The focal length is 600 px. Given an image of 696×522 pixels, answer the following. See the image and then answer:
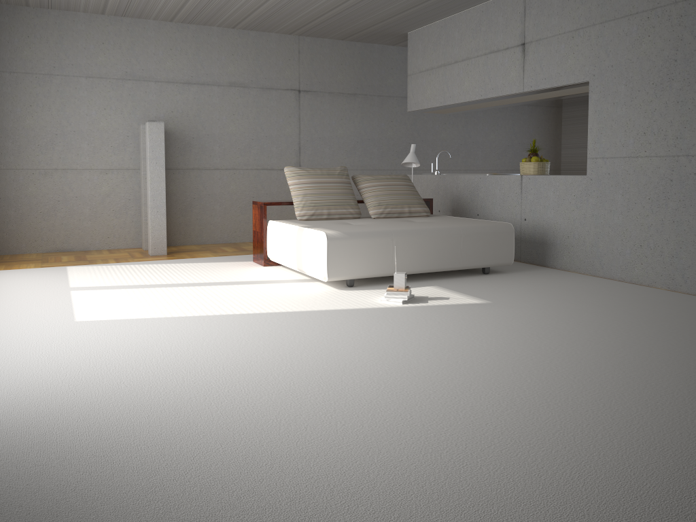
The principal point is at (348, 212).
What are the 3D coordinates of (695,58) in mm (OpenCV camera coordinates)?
(2920, -1300, 5046)

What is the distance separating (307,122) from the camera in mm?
9382

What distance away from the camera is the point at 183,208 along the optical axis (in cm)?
861

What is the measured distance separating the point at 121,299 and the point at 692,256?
4823 millimetres

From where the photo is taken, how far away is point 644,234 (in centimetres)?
553

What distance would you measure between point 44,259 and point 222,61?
12.0ft

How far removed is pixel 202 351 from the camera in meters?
3.51

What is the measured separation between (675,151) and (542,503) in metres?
4.27

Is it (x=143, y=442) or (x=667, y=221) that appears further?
(x=667, y=221)

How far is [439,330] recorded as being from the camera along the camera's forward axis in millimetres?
3970

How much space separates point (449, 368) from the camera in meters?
3.20

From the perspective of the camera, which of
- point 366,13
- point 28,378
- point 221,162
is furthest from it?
point 221,162

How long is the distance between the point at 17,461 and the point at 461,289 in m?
3.87

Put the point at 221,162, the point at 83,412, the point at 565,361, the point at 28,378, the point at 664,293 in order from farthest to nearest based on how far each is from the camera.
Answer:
1. the point at 221,162
2. the point at 664,293
3. the point at 565,361
4. the point at 28,378
5. the point at 83,412

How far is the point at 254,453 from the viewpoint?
7.34 ft

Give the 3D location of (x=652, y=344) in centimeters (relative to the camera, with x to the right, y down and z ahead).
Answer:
(185, 80, 364)

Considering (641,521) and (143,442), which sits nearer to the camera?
(641,521)

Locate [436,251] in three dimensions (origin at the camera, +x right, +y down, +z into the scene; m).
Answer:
(0.85, 0.37, 5.77)

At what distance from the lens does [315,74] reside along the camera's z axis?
9388 millimetres

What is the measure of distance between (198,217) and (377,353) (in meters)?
5.79

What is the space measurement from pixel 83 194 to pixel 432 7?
5.19 m

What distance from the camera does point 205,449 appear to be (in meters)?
2.26

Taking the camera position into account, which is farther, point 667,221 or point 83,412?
point 667,221
